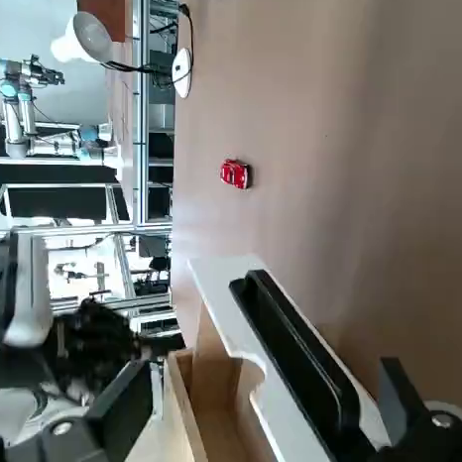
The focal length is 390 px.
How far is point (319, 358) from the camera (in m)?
0.25
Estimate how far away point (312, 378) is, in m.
0.25
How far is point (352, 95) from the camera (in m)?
0.45
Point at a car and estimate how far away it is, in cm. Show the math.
Location: (235, 172)
Opposite edges: (232, 184), (242, 161)
Size in pixels = sqrt((242 - 232)^2 + (184 - 161)^2) = 25 px
Real size ≈ 4.9 cm
Depth = focal length * real size / size in pixels = 390 * 4.9 / 25 = 76.4 cm
